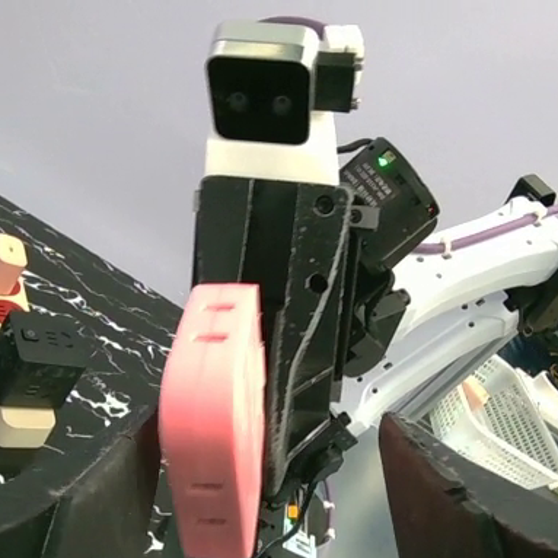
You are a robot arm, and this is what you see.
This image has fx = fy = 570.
Question: From the camera's view, a person staring at the plug hears 'look at the black cube adapter'. Which way do they turn, left or right?
A. right B. left
Answer: B. left

Question: If a spotlight sweeping sideways lit the plug first and then the black cube adapter, which way was it moving, right or left?
A. left B. right
Answer: A. left

Question: Would the plug need a longer hook than the black cube adapter to pull it in to the camera?
A. no B. yes
Answer: A. no

Question: Would the plug lead if the plug and the black cube adapter got reeled in toward the camera together?
A. yes B. no
Answer: A. yes

